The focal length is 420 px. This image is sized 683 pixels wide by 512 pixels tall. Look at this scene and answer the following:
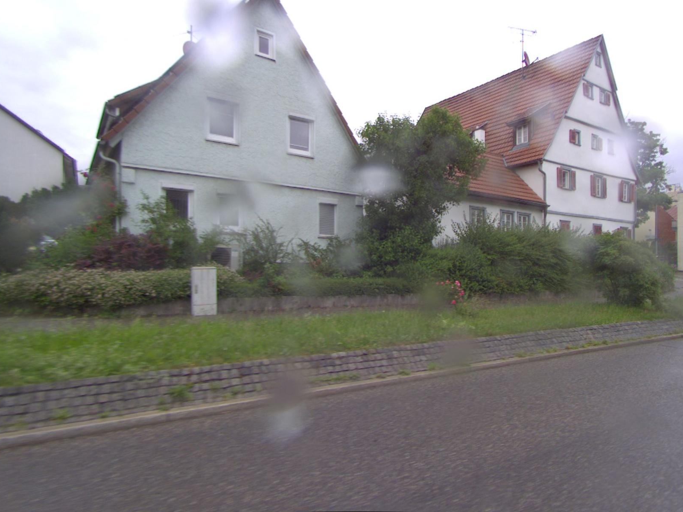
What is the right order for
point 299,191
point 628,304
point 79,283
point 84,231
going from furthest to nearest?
1. point 299,191
2. point 628,304
3. point 84,231
4. point 79,283

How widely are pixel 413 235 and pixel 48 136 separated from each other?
27762mm

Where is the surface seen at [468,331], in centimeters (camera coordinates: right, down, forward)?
(209, 119, 681)

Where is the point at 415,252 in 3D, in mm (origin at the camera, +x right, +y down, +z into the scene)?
(2179, -103, 12271)

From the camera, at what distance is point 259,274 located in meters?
10.1

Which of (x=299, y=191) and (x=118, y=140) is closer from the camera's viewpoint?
(x=118, y=140)

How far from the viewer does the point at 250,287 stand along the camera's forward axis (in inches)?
381

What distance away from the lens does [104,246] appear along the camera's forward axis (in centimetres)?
897

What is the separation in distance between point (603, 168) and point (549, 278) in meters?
11.9

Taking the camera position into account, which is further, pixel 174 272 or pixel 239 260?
pixel 239 260

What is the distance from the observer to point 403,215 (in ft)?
43.6

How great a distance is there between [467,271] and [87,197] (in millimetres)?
10883

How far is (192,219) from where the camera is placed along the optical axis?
11.1 m

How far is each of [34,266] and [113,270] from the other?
1.62 m

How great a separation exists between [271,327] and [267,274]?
4.03m

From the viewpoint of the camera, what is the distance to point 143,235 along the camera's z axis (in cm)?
899

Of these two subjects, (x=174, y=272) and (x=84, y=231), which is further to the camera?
(x=84, y=231)

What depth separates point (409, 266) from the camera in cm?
1208

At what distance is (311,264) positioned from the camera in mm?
11700

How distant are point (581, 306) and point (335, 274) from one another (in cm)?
620

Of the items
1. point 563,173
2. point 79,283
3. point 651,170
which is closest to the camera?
point 79,283

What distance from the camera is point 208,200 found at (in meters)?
11.4

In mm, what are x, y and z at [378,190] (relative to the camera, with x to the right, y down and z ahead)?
(1097, -1822, 12124)
